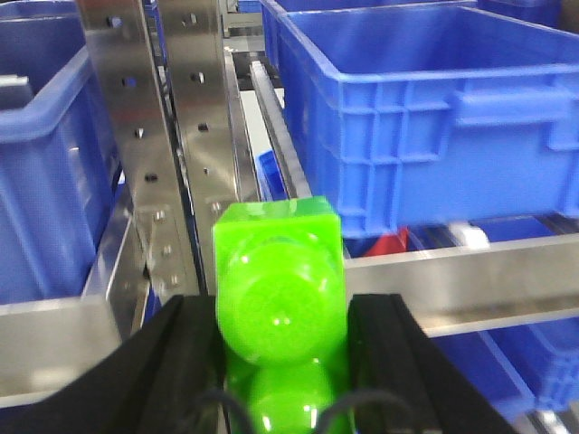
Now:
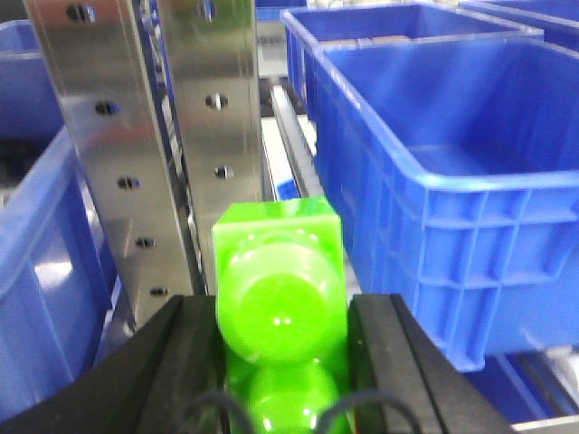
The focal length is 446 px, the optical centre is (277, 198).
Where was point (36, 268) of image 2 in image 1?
[65, 143]
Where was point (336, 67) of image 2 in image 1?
[297, 28]
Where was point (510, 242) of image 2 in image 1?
[403, 125]
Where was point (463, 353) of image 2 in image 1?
[381, 222]
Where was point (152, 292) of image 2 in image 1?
[146, 177]
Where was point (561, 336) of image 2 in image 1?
[454, 208]
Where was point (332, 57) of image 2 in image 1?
[294, 19]
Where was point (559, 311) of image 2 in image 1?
[451, 188]
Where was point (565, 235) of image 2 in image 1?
[444, 121]
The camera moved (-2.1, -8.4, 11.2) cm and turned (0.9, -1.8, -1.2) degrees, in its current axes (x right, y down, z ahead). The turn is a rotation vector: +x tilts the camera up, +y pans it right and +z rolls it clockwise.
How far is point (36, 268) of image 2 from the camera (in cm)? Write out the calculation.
Same point in image 1: (65, 143)
Lens distortion: small
Without the rotation = (65, 143) rotated by (-0.9, 1.8, 1.2) degrees = (83, 147)
Shift in y = 147 - 268 = -121 px
Pixels from centre = 147 - 198 = -51 px
Depth = (focal length * move down - pixels from centre * move ahead) / shift = (446 * (-8.4) - (-51) * 11.2) / (-121) = (-3746.4 - (-571.2)) / (-121) = -3175.2 / (-121) = 26.2 cm
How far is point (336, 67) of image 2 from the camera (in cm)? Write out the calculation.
Same point in image 1: (297, 28)
Lens distortion: small
Without the rotation = (297, 28) rotated by (-0.9, 1.8, 1.2) degrees = (314, 36)
Shift in y = 36 - 67 = -31 px
Pixels from centre = 36 - 198 = -162 px
Depth = (focal length * move down - pixels from centre * move ahead) / shift = (446 * (-8.4) - (-162) * 11.2) / (-31) = (-3746.4 - (-1814.4)) / (-31) = -1932 / (-31) = 62.3 cm
